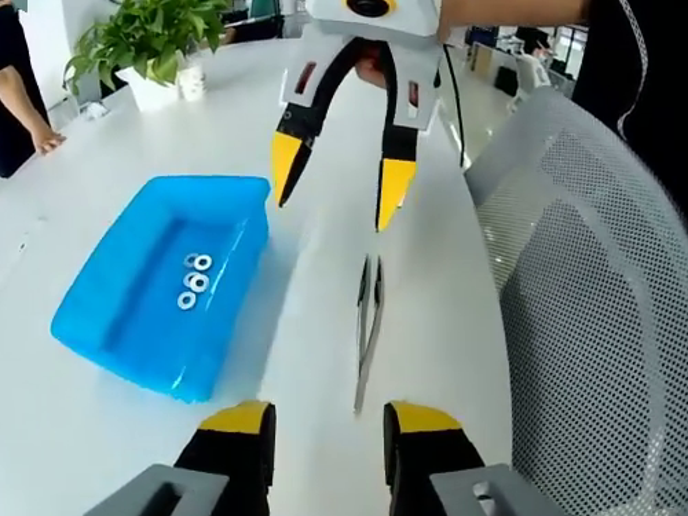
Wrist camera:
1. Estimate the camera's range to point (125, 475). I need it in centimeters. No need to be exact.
That's 11 centimeters.
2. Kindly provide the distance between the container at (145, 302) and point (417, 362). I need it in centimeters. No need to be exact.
roughly 21 centimeters
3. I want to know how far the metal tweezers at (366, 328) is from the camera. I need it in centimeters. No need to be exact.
Its depth is about 20 centimeters.
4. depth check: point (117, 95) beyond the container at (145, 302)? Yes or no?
yes
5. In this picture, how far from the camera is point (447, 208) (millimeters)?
289 millimeters or so.
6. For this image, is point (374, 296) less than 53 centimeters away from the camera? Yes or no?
yes
